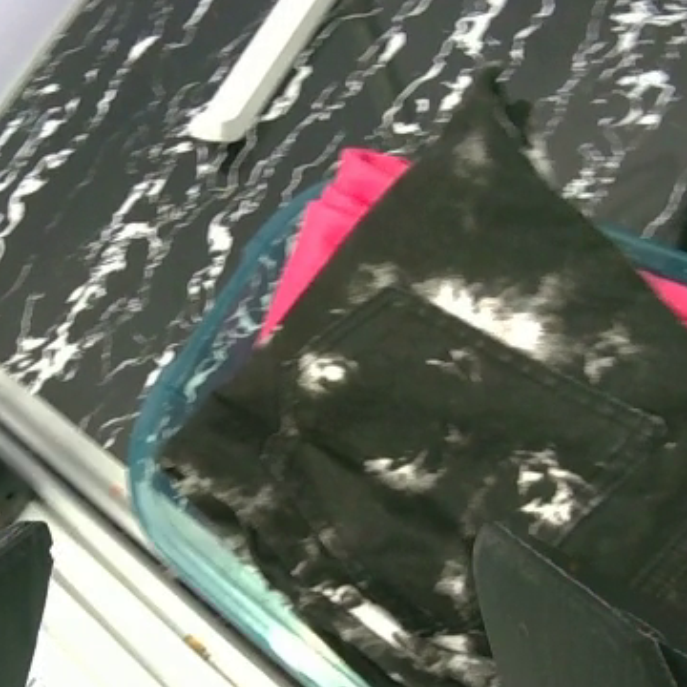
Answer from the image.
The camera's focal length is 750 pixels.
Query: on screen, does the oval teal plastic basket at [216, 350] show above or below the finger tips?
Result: Above
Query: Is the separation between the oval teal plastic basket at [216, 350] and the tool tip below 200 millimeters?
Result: No
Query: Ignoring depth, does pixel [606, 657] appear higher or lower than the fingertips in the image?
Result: Lower
